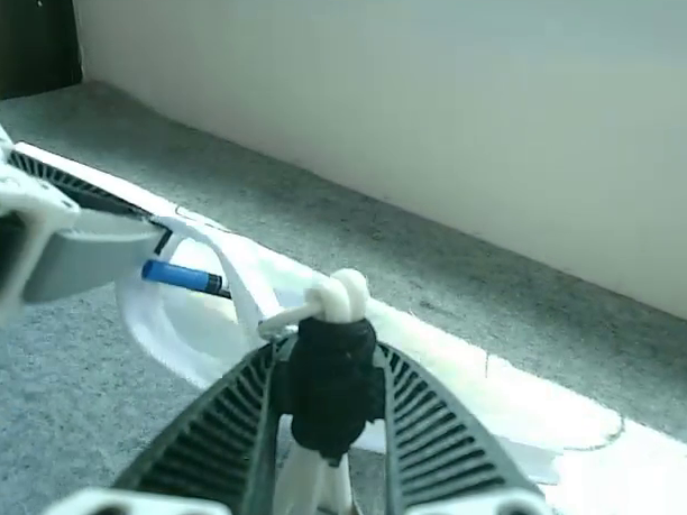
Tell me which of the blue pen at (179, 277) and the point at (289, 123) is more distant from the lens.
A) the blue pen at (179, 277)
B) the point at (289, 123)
B
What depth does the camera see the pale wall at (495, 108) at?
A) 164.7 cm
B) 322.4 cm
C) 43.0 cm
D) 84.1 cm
C
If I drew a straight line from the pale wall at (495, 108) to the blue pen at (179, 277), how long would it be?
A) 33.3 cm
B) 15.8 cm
A
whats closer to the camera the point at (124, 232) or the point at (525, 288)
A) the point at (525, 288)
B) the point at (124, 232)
B
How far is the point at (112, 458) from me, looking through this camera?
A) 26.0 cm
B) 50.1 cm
A
